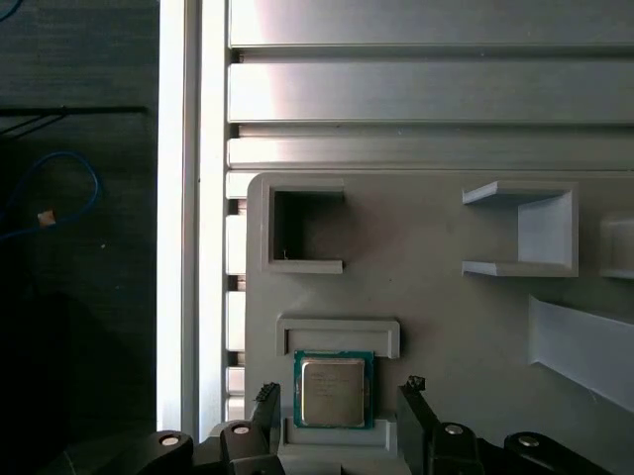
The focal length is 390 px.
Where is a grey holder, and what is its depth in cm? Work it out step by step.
Location: (547, 205)
Edges: (520, 181), (520, 276)
Span in the image = 276 - 181 = 95 px
Physical span ≈ 3.8 cm
Depth = focal length * physical span / span in the image = 390 * 3.8 / 95 = 15.6 cm
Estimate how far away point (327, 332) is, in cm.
18.8
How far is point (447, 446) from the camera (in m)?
0.10
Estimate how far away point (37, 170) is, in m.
1.10
